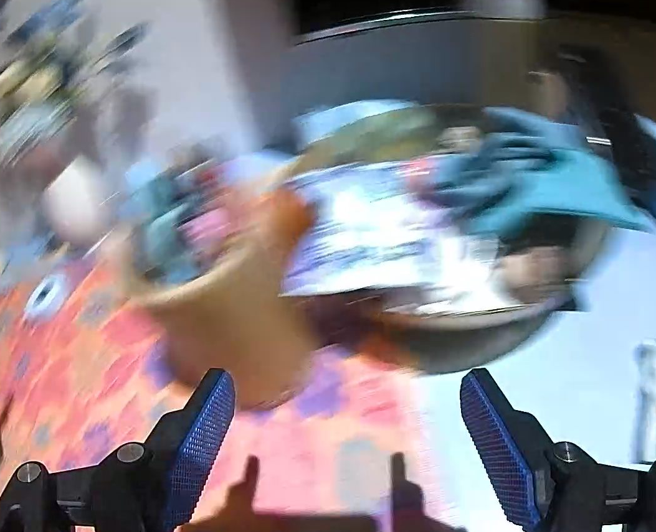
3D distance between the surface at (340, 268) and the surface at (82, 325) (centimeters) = 31.4
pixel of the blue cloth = (545, 188)
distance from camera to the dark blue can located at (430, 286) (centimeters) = not found
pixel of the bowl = (464, 350)
